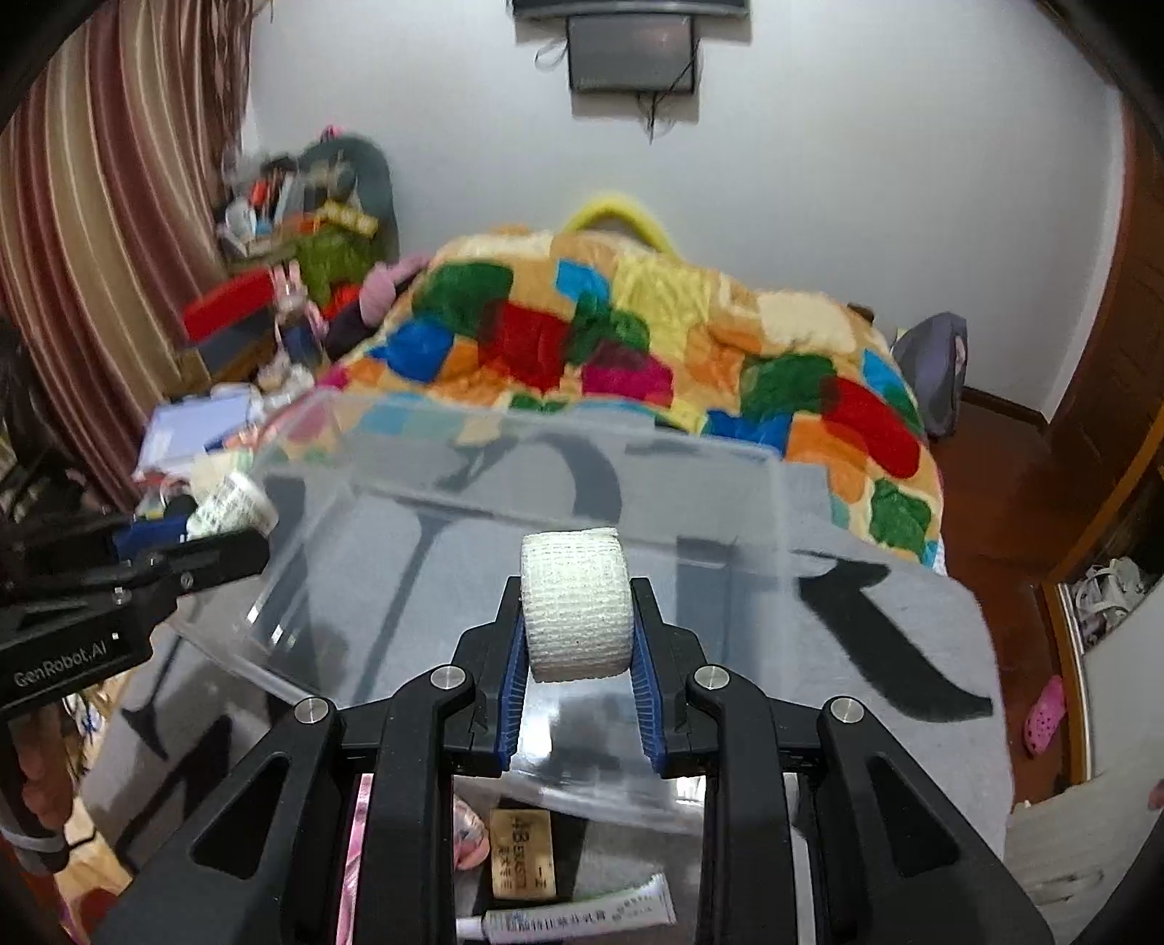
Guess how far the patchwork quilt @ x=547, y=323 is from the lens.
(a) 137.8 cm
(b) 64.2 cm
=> (b)
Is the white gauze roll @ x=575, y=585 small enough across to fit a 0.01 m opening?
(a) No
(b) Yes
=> (a)
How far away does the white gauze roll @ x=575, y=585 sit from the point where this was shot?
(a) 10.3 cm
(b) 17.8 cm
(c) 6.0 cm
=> (a)
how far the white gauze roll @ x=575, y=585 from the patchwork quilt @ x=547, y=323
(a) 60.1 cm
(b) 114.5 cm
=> (a)
